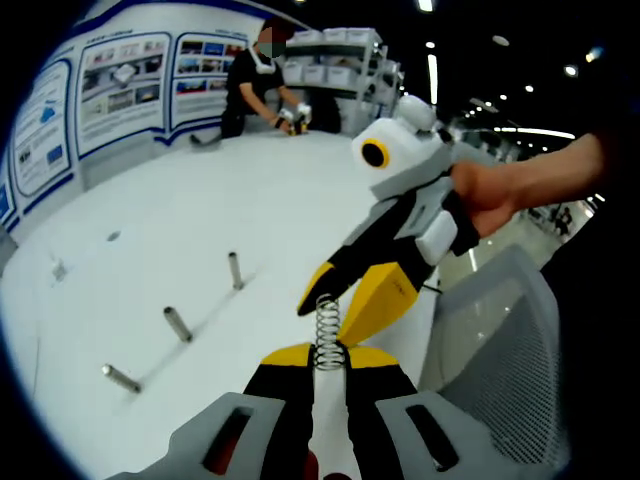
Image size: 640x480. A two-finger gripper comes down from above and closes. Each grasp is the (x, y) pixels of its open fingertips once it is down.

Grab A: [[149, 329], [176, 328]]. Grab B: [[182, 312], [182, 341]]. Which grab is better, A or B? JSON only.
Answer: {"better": "B", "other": "finger_hits_object"}

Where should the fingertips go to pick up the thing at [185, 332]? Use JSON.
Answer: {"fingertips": [[165, 326], [193, 326]]}

